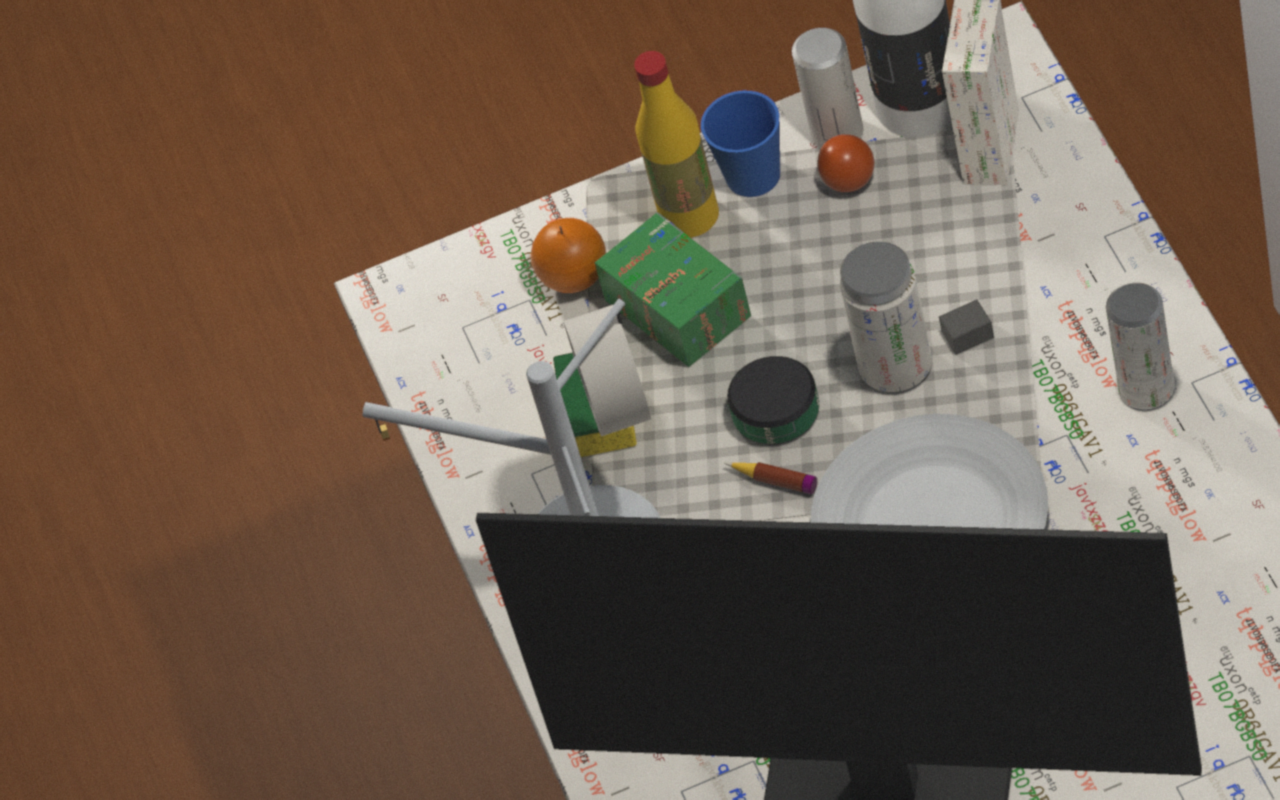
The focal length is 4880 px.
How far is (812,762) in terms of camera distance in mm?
4399

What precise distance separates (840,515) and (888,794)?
1.030 ft

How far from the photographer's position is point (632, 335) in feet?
15.548

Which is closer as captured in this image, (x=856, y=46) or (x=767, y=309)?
(x=767, y=309)

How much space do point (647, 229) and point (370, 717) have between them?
0.847 m

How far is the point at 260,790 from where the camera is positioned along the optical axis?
5305 millimetres

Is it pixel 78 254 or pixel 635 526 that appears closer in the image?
pixel 635 526

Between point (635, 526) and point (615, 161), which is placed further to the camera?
point (615, 161)

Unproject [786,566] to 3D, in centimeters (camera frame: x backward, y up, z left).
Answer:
(-406.9, -13.9, -12.2)

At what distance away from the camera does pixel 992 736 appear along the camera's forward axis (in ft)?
13.894

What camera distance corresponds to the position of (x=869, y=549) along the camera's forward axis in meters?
4.030

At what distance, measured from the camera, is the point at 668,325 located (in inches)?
183.89

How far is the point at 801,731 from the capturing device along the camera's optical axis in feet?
14.032

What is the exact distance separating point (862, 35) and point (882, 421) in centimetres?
39.3

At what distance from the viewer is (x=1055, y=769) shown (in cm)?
426.4

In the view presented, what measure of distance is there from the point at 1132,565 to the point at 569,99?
1.963 meters

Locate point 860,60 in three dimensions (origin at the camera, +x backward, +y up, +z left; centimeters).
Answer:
(-578.3, 40.2, -26.1)
